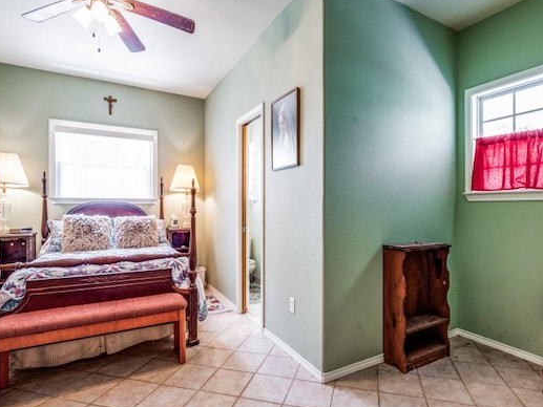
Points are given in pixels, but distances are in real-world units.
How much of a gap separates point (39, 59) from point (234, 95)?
216 cm

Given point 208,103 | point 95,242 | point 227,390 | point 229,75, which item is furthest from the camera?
point 208,103

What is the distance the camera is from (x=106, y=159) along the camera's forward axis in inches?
169

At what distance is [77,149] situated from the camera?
13.6 ft

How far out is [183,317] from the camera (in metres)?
2.39

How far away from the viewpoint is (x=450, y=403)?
1742 mm

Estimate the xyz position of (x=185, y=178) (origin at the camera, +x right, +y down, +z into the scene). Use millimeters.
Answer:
(-1145, -319, 4259)

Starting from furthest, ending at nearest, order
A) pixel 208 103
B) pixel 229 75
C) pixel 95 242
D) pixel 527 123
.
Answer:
pixel 208 103
pixel 229 75
pixel 95 242
pixel 527 123

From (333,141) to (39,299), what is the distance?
7.65ft

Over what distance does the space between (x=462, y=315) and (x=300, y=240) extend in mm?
1796

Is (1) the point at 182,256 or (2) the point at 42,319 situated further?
(1) the point at 182,256

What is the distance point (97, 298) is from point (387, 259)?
87.9 inches

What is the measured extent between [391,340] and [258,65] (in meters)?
2.73

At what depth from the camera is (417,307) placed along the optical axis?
8.19ft

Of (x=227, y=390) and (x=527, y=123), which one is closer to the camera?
(x=227, y=390)

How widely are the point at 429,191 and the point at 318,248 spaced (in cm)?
123

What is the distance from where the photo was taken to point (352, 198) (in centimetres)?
221

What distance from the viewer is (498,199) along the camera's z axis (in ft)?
8.11

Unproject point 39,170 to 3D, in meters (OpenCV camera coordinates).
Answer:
(-2.75, -0.38, 3.90)

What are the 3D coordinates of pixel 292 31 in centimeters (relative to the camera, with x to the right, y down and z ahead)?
(18, -135, 251)

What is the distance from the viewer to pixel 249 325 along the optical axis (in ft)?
10.2

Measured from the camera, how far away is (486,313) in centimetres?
254

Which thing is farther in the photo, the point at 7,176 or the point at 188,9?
the point at 7,176
